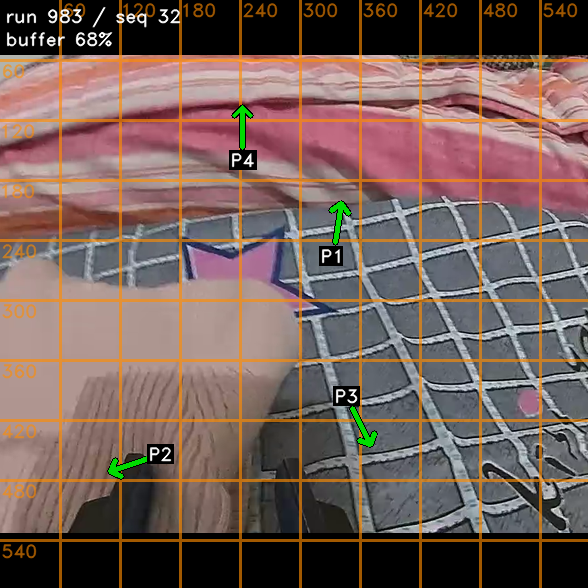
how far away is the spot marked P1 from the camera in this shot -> 34.6 centimetres, roughly.
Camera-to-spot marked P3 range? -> Depth: 17.3 centimetres.
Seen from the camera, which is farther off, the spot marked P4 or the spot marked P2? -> The spot marked P4 is more distant.
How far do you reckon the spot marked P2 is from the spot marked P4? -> 30.8 centimetres or so.
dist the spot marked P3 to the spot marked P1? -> It comes to 22.3 centimetres.
